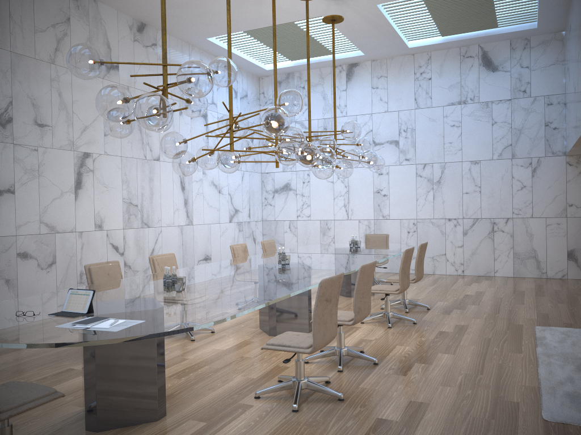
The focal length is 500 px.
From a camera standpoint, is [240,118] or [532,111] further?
[532,111]

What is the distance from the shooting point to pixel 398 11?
9198 mm

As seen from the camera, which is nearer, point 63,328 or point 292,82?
point 63,328

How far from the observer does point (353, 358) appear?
5108 mm

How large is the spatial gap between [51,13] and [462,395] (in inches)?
292

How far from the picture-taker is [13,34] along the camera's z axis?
6.86 m

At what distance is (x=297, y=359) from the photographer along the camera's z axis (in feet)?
13.6

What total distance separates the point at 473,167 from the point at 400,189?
5.39 ft

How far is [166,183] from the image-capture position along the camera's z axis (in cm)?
970

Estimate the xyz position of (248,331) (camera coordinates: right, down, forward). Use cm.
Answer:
(-52, 144, 633)

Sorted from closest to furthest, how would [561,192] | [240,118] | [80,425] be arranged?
[80,425], [240,118], [561,192]

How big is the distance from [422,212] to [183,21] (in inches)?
253

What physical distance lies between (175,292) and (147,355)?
0.76m

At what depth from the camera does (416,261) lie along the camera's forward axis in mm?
7282

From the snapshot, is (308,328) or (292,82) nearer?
(308,328)

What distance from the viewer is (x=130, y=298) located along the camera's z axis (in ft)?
13.3

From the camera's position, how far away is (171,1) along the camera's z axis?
8.30 meters

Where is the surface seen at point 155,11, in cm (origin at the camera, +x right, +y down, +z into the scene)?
(-232, -356, 866)

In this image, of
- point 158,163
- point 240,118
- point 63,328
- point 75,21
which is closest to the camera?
point 63,328

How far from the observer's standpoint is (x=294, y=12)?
8837mm

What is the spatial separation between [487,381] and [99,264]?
159 inches

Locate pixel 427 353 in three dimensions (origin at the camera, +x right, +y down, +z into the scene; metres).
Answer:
(1.42, 1.41, 5.21)

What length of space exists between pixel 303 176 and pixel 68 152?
6218 millimetres
